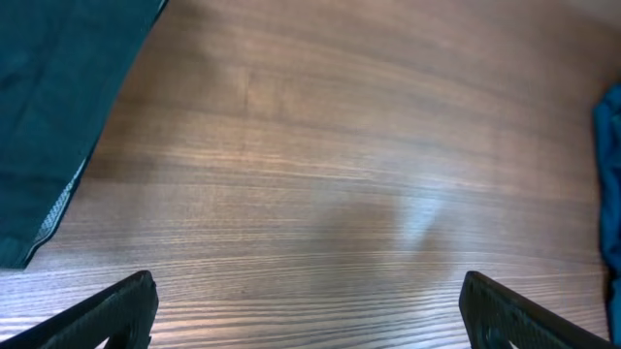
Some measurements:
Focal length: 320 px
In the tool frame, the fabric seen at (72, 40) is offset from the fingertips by 13.3 cm left, 6.3 cm up and 11.9 cm forward.
